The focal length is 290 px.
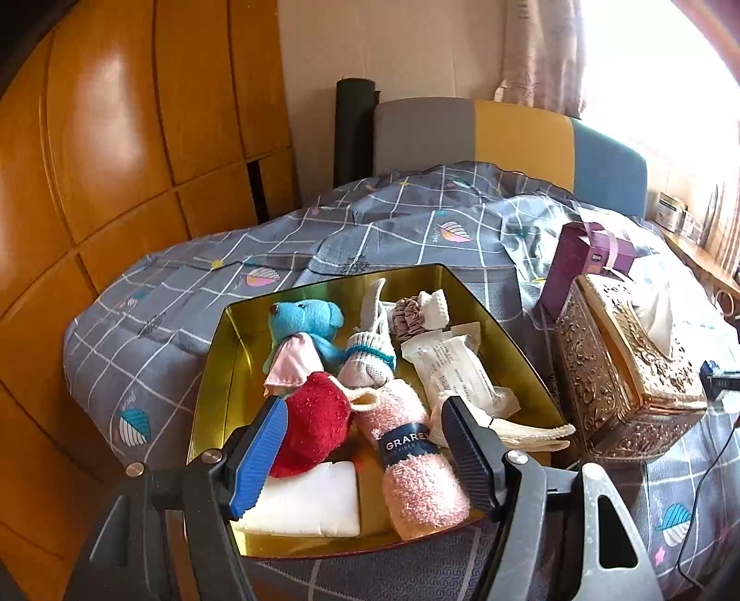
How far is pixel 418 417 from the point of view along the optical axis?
0.191 meters

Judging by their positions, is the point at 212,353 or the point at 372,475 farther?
the point at 212,353

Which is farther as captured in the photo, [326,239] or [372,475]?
[326,239]

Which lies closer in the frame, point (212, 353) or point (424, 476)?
point (424, 476)

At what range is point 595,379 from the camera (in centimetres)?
16.5

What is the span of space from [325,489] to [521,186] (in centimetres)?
99.0

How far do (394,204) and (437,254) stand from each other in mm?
243

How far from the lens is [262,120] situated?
3.155 feet

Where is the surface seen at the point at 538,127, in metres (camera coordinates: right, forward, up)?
(0.615, 0.680, 0.686)

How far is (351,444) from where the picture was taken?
0.664ft

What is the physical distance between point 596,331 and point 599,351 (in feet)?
0.064

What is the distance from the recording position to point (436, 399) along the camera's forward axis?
0.715ft

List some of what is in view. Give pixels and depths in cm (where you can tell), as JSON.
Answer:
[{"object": "red plush", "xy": [315, 421], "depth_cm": 17.6}, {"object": "wrapped packet", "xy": [456, 365], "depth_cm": 22.7}, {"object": "tissue box", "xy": [625, 370]}, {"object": "tin", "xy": [231, 370], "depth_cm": 29.5}, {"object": "white sock", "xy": [370, 356], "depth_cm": 24.0}, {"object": "blue teddy", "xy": [308, 324], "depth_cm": 26.8}]

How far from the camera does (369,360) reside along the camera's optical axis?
236 millimetres

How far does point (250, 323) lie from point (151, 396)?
0.535 feet

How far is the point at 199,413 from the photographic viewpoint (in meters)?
0.198

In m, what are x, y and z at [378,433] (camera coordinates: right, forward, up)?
(0.010, 0.186, -0.076)

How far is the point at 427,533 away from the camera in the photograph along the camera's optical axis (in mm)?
129
